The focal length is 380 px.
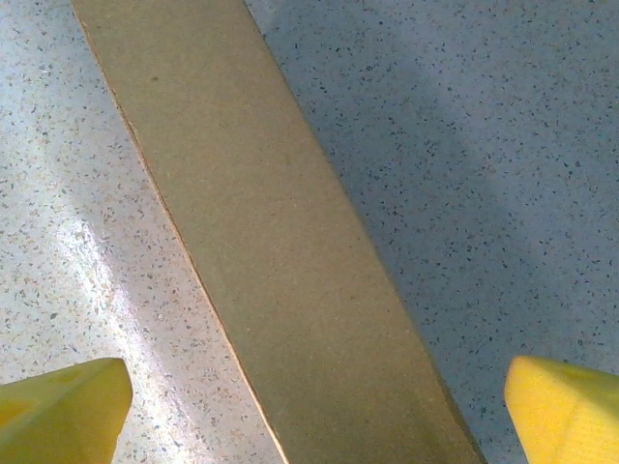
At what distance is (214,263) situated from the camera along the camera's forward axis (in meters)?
0.11

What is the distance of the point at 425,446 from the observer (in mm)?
102

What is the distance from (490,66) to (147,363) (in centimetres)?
33.5

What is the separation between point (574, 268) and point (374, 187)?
155 mm

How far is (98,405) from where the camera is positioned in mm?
81

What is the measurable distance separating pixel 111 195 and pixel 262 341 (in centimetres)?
22.3

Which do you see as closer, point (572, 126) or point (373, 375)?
point (373, 375)

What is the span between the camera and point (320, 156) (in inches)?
4.42

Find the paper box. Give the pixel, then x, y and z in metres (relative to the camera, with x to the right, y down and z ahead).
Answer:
(262, 241), at (-0.014, 0.002, 0.109)

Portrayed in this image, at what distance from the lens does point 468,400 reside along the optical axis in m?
0.26

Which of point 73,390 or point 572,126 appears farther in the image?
point 572,126

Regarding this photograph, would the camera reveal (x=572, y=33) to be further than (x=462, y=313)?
Yes

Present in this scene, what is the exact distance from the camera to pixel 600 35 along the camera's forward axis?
291 millimetres

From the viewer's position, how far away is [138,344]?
263 millimetres

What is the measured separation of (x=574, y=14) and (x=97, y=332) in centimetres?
43.1

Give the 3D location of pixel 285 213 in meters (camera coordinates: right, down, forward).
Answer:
(-0.007, -0.007, 0.110)

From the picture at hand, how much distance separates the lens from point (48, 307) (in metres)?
0.27

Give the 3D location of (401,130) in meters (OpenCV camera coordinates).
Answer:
(0.068, -0.079, 0.282)
